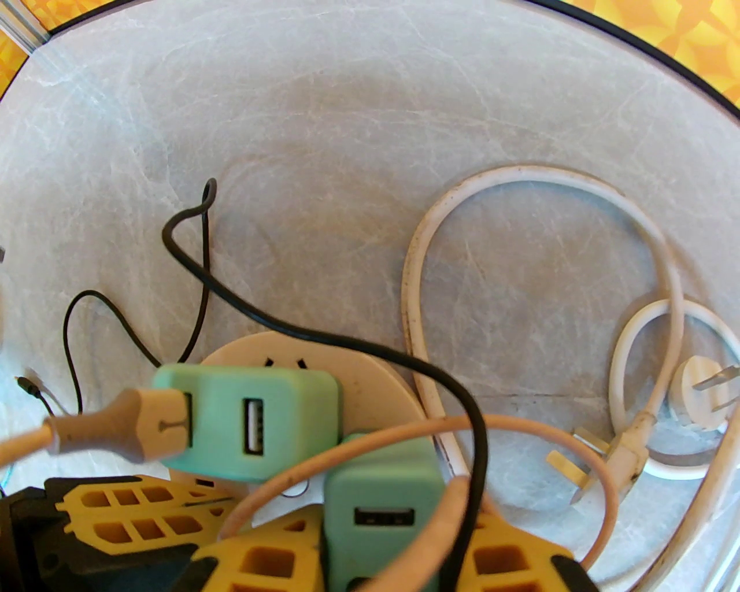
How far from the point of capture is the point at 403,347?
15.2 centimetres

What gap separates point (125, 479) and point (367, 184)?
152 millimetres

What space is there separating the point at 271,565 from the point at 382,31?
0.241 metres

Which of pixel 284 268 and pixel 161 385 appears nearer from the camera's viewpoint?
pixel 161 385

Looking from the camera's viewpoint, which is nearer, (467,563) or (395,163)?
(467,563)

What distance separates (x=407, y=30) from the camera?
17.2 cm

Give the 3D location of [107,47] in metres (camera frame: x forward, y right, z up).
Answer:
(0.194, -0.226, 0.229)

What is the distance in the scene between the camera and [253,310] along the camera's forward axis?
0.459 feet

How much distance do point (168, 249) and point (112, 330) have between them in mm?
52

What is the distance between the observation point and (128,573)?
0.060 m

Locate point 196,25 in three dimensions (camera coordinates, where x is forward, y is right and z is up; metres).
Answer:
(0.185, -0.125, 0.205)

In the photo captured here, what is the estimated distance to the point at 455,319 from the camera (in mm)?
153

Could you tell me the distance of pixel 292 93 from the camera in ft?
0.558

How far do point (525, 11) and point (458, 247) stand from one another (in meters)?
0.181

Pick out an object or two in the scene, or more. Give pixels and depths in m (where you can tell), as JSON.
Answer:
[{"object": "white cable", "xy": [520, 175]}, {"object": "loose white plug", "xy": [701, 393]}, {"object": "socket", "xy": [371, 376], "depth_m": 0.120}]

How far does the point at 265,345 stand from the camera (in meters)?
0.124

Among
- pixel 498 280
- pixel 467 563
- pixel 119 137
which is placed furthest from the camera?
pixel 119 137

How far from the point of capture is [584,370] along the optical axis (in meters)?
0.147
